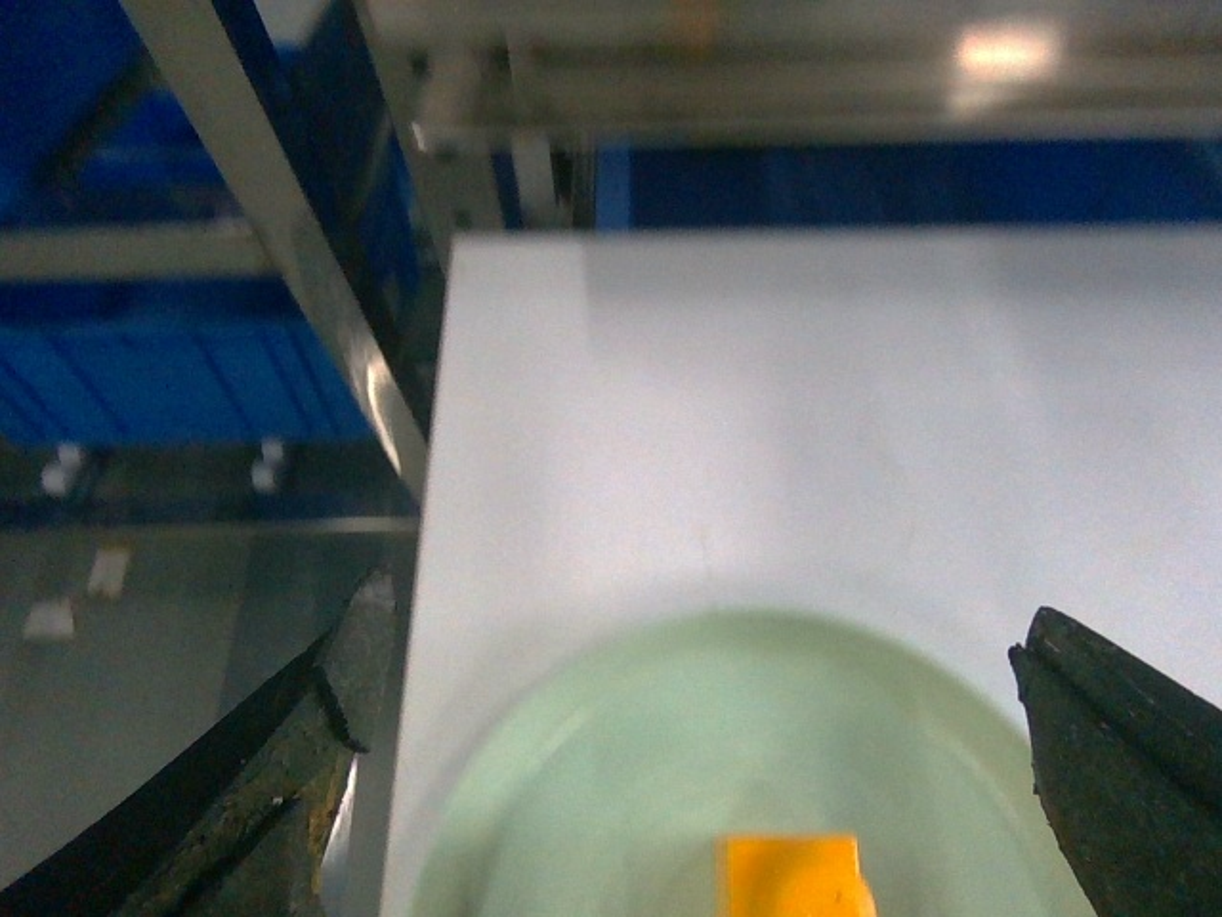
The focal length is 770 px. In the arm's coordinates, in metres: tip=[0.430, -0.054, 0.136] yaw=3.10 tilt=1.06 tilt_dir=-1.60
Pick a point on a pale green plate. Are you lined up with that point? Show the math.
Pale green plate: at (707, 726)
Spot straight below the gripper: (680, 789)
Offset right in the picture: about 0.009 m
Offset up in the picture: about 0.016 m
Picture right, in the arm's axes = (cos(yaw), sin(yaw)) = (cos(3.10), sin(3.10)) = (-0.999, 0.042)
Picture up, in the arm's axes = (-sin(yaw), cos(yaw)) = (-0.042, -0.999)
Move = offset right * picture right + offset up * picture up = 0.009 * (-0.999, 0.042) + 0.016 * (-0.042, -0.999) = (-0.010, -0.016) m
Target = tip + move = (0.430, -0.054) + (-0.010, -0.016) = (0.420, -0.070) m
Distance to move = sqrt((-0.010)^2 + (-0.016)^2) = 0.019 m
Lined up (within 0.02 m)? 0.019 < 0.02, so yes
